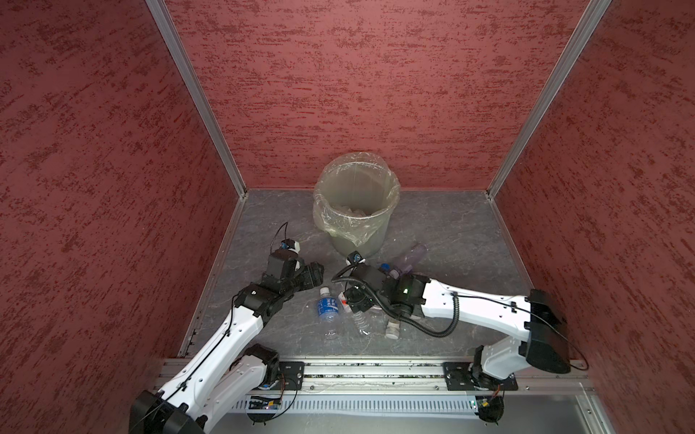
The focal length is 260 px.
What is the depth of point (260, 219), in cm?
113.4
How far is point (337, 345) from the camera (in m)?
0.817
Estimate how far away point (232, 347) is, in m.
0.481
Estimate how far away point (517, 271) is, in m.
0.981
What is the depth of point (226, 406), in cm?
52.9
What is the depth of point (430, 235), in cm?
108.2
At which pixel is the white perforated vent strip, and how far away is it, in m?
(236, 405), 0.562 m
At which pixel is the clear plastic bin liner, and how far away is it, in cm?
(354, 191), 102.4 cm
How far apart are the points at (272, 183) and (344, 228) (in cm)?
61.6
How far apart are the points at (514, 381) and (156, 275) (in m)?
1.066
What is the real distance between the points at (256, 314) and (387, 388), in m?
0.465
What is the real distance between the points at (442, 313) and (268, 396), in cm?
57.9
